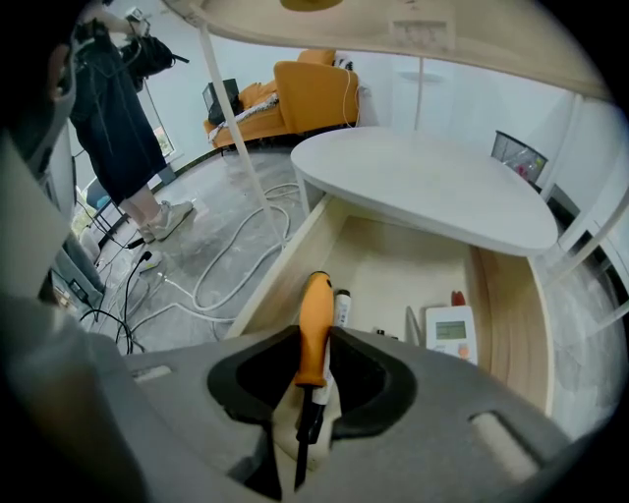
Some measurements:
depth order the spot at <279, 181> vs the spot at <261, 292> - farther	The spot at <279, 181>.
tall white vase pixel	No tall white vase in this image.
